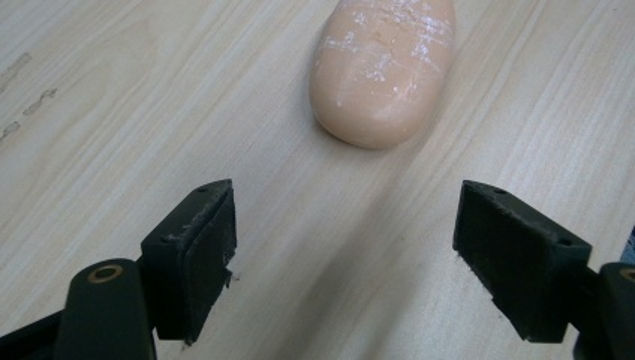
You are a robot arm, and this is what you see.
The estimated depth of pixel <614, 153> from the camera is 15 cm.
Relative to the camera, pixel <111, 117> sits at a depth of 16 cm.
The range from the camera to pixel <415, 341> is 13 cm.
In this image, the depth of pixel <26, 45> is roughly 17 cm.
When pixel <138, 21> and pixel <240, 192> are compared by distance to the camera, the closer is pixel <240, 192>.
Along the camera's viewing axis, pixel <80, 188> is 15 cm out.
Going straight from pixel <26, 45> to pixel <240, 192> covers 14 cm.
